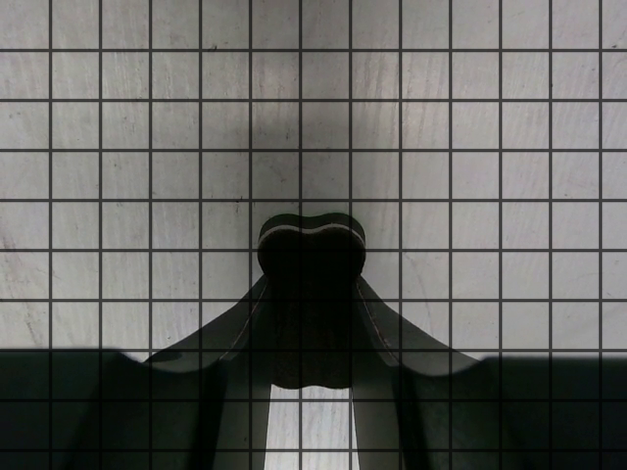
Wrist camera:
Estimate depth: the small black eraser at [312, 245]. 0.138 meters.
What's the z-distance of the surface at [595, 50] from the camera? 0.122 meters.
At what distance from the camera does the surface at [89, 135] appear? 0.134 meters.
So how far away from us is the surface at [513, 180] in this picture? 0.139 meters.
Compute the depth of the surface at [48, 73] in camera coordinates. 0.126 meters.
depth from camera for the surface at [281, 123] 0.132 meters.
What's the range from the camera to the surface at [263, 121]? 0.131 meters.
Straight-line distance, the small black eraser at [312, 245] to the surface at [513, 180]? 0.078 meters.
